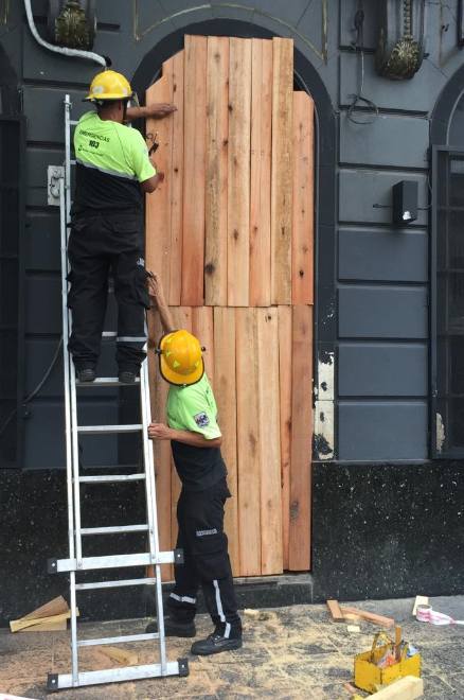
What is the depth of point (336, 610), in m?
5.344
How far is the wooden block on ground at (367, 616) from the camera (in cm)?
530.5
